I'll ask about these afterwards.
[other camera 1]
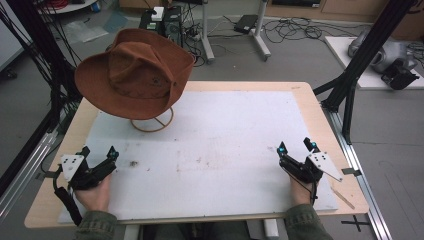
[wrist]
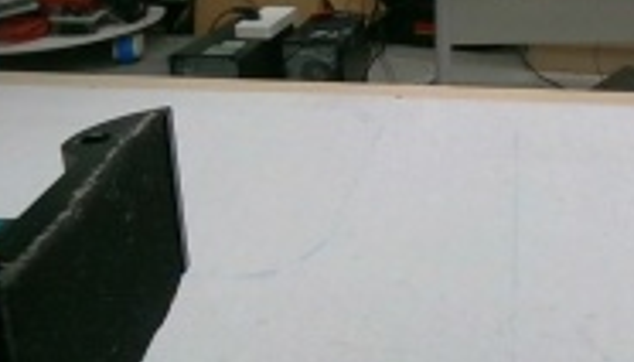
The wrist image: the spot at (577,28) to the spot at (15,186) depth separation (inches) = 60
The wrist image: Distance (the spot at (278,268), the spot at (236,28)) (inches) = 62
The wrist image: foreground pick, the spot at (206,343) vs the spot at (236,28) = spot at (206,343)
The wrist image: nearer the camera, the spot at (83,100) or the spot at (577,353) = spot at (577,353)
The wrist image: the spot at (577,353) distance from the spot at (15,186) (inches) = 10
